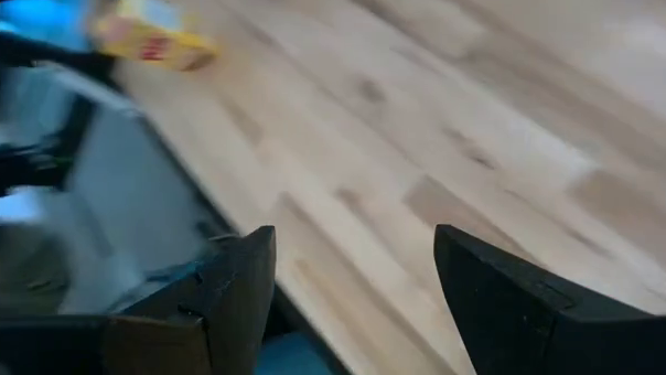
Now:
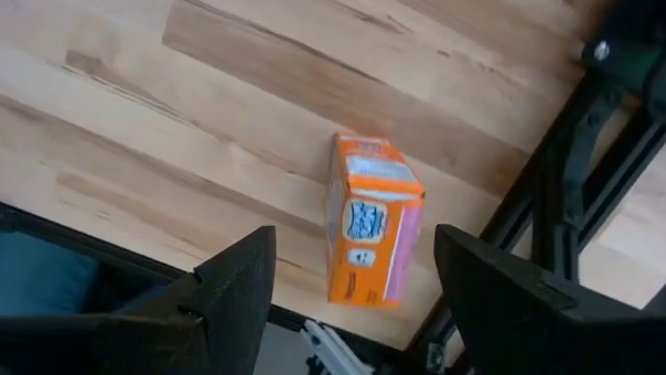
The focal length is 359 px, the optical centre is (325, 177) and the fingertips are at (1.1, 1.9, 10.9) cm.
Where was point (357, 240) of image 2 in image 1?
out of view
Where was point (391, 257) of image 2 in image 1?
out of view
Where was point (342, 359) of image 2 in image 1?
out of view
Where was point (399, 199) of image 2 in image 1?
out of view
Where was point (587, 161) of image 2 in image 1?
out of view
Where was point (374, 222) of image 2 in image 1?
out of view
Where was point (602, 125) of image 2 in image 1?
out of view
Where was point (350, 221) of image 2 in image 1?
out of view
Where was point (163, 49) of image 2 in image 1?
[400, 205]
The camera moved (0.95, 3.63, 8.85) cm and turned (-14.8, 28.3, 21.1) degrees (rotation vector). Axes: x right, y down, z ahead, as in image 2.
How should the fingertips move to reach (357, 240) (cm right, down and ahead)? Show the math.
Match in image 1: out of view, so can't triangulate
Depth: about 18.0 cm
Right of the camera = (x - centre x) * depth / focal length = (357 - 325) * 18.0 / 359 = 1.6 cm
Down from the camera = (y - centre y) * depth / focal length = (240 - 177) * 18.0 / 359 = 3.2 cm
From the fingertips = (right, down, depth) - fingertips = (1.6, 3.2, 18.0) - (1.1, 1.9, 10.9) = (0.5, 1.3, 7.1) cm
Between the fingers? no
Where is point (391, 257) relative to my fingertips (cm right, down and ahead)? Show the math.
Match in image 1: out of view, so can't triangulate
Depth: about 18.3 cm
Right of the camera = (x - centre x) * depth / focal length = (391 - 325) * 18.3 / 359 = 3.4 cm
Down from the camera = (y - centre y) * depth / focal length = (257 - 177) * 18.3 / 359 = 4.1 cm
From the fingertips = (right, down, depth) - fingertips = (3.4, 4.1, 18.3) - (1.1, 1.9, 10.9) = (2.3, 2.2, 7.4) cm
Between the fingers? no
